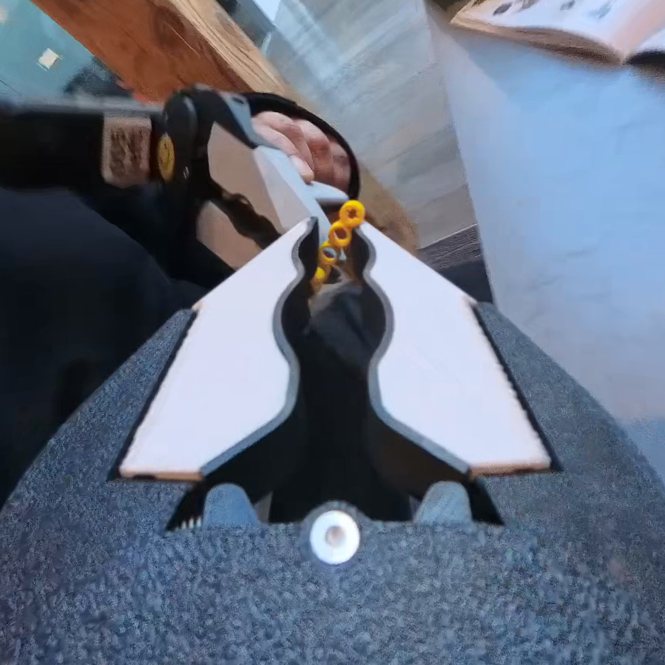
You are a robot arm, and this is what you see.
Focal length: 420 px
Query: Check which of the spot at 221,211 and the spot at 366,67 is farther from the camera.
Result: the spot at 366,67
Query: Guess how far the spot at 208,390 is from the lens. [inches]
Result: 3.1 inches
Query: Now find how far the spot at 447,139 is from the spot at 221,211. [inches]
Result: 54.0 inches
